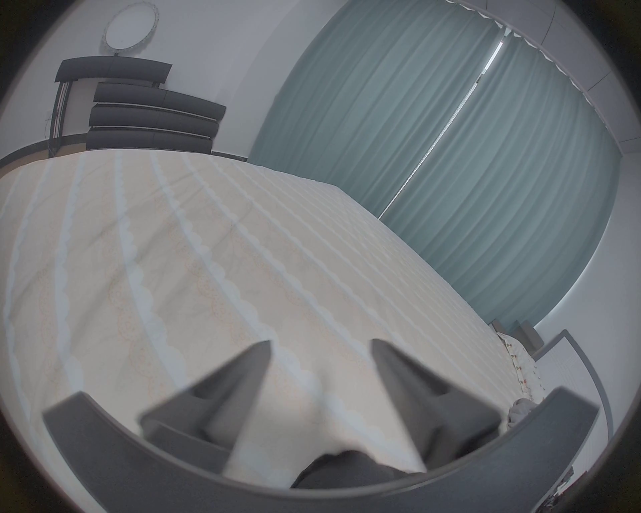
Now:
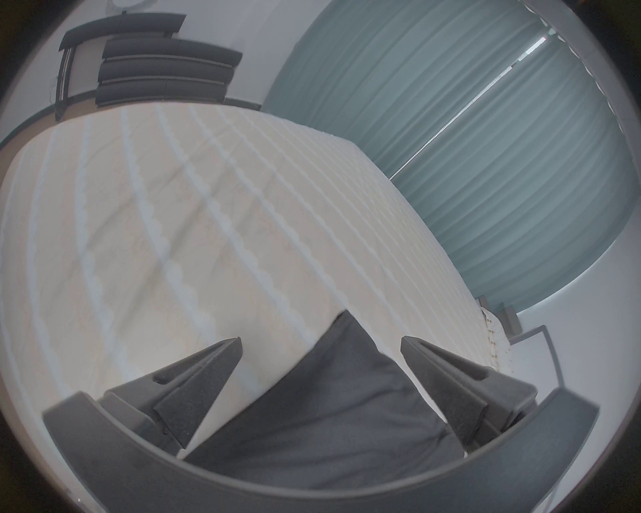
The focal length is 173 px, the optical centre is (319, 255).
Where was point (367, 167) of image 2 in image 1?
[354, 209]
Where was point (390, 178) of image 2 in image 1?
[378, 218]
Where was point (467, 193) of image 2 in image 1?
[460, 218]
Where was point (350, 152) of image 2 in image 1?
[334, 195]
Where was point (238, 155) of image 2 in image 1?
[190, 205]
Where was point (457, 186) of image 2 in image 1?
[449, 213]
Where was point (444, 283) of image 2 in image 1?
[458, 323]
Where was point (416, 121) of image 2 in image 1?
[397, 156]
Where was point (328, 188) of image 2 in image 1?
[307, 236]
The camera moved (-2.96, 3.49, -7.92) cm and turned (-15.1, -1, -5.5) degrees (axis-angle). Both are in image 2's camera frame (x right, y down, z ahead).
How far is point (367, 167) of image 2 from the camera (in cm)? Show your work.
Match in image 1: (354, 209)
Lens distortion: too large to triangulate
Estimated depth ≈ 78.8 cm
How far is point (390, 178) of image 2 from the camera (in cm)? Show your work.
Match in image 1: (378, 218)
Lens distortion: too large to triangulate
Estimated depth ≈ 124.1 cm
